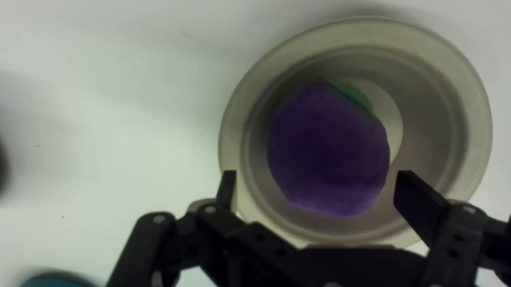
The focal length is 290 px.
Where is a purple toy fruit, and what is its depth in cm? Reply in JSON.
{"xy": [329, 150], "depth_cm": 15.6}
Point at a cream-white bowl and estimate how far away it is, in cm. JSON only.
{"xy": [426, 107], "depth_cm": 18.4}
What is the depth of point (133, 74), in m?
0.20
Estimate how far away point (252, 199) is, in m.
0.20
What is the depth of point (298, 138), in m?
0.16
